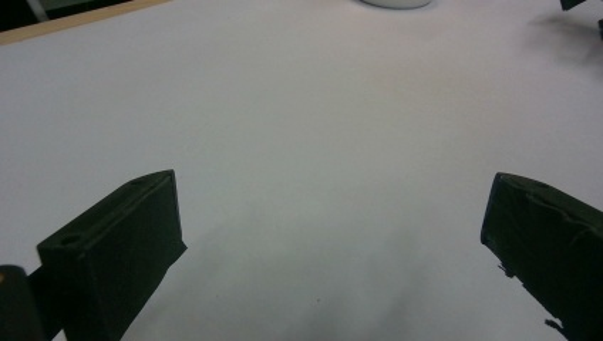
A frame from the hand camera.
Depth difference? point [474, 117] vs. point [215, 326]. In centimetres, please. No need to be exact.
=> ~11 centimetres
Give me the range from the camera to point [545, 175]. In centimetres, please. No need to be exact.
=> ~21 centimetres
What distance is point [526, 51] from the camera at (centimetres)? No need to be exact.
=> ~33 centimetres
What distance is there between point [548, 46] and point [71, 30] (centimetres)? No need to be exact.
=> ~53 centimetres
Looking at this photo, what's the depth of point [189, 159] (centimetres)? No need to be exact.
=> ~21 centimetres
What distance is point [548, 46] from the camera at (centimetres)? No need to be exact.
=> ~34 centimetres
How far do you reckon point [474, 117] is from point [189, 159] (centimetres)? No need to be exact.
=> ~22 centimetres
